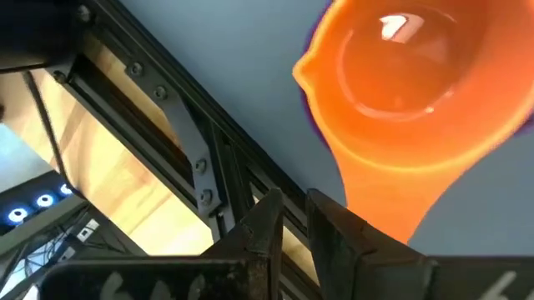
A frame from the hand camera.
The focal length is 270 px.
Am I to the right of the orange cup, meaning I should slide left? Return a boolean.

False

Find the depth of the orange cup.

13.2 cm.

For the hand to aim right at the orange cup, up or down according to its camera?

Up.

